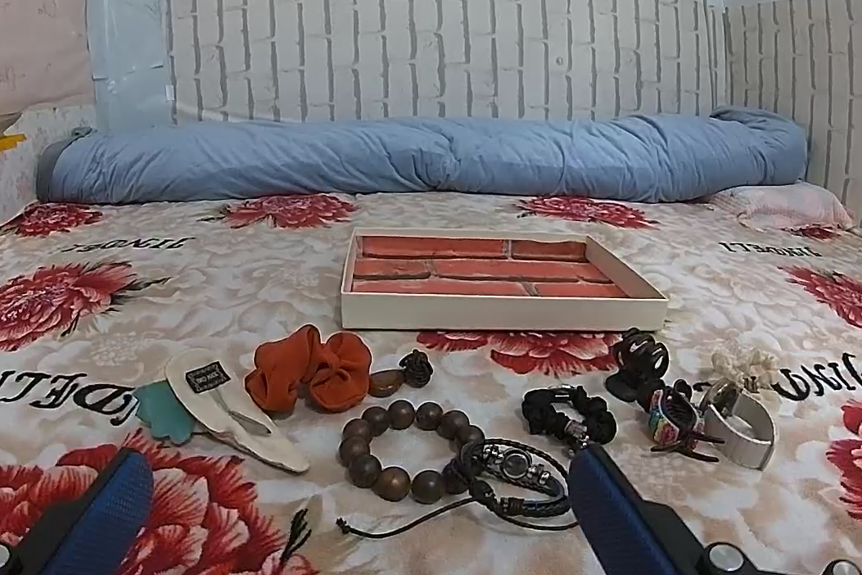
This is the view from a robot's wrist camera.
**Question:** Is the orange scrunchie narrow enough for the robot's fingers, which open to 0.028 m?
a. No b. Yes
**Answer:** a. No

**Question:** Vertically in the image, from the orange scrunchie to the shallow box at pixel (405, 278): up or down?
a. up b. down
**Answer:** a. up

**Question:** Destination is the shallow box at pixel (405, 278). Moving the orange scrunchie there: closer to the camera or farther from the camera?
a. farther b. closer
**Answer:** a. farther

